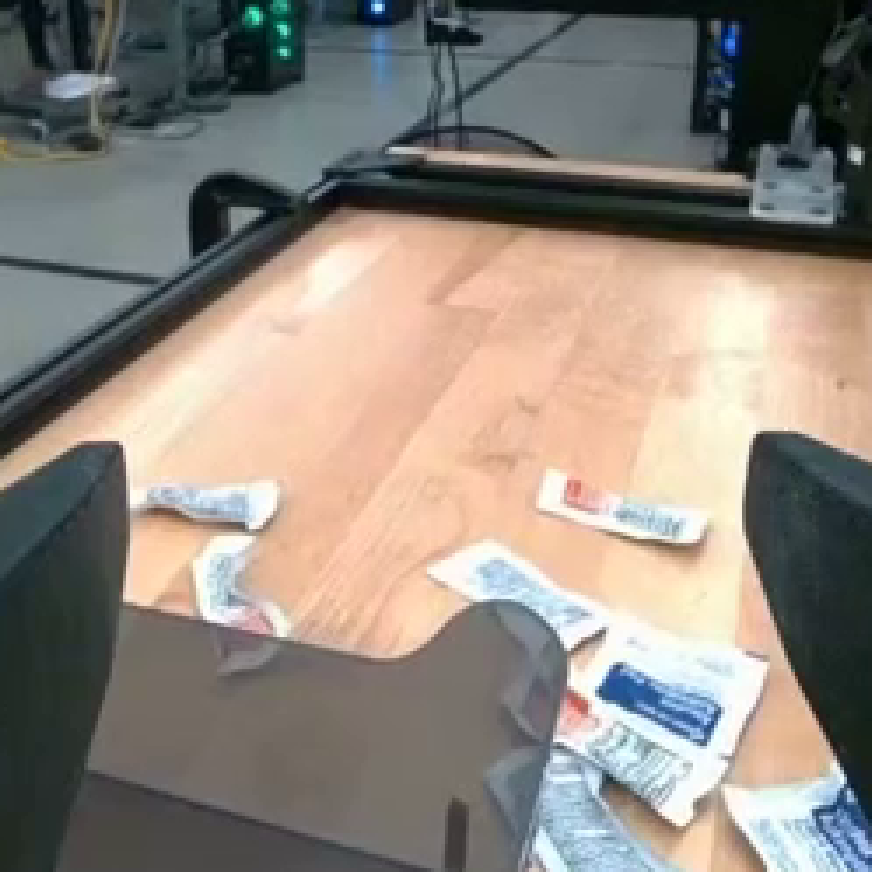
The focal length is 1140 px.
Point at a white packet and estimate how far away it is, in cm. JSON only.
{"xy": [481, 569], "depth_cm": 40.1}
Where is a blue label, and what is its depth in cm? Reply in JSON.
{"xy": [670, 705], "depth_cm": 33.3}
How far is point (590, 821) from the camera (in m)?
0.29
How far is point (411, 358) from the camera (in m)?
0.57
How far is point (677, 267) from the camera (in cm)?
68.3
